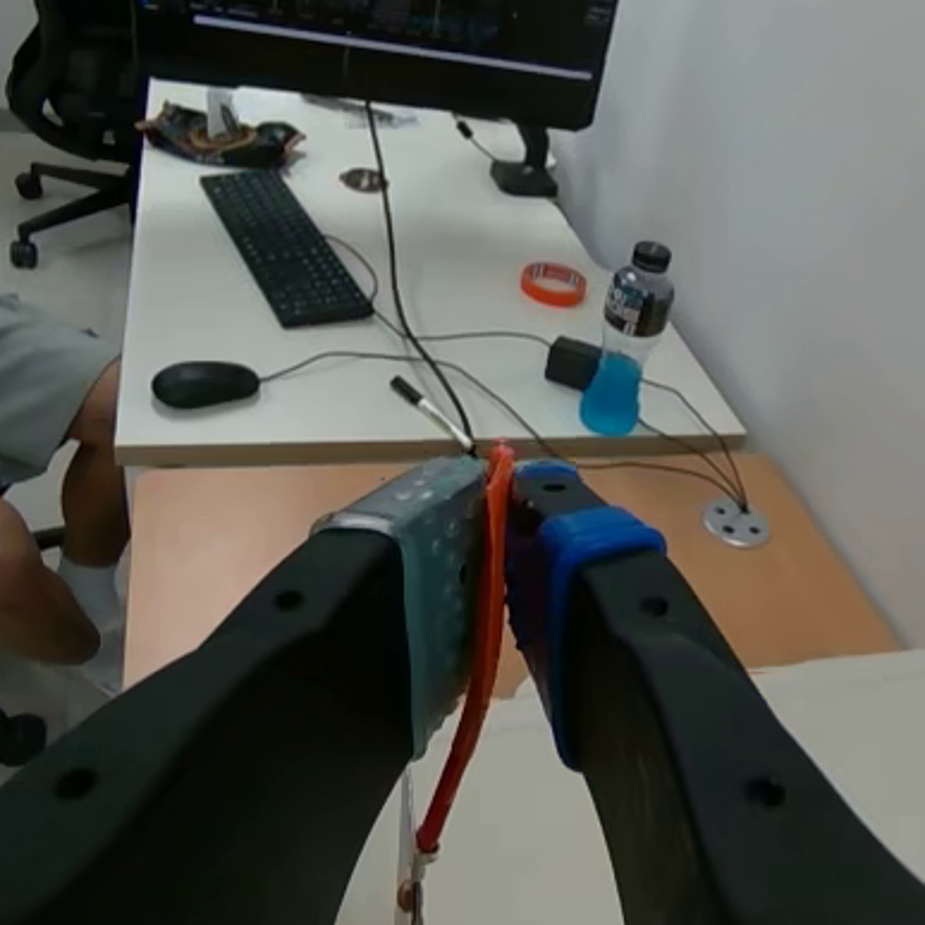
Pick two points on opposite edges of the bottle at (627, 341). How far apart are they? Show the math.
Actual size ≈ 22.5 cm
Endpoints: (599, 434), (657, 244)
Size in the image = √((657 − 599)² + (434 − 244)²) = 199 px
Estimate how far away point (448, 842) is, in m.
0.433
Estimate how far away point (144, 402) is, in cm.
93.3
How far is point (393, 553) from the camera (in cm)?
10.0
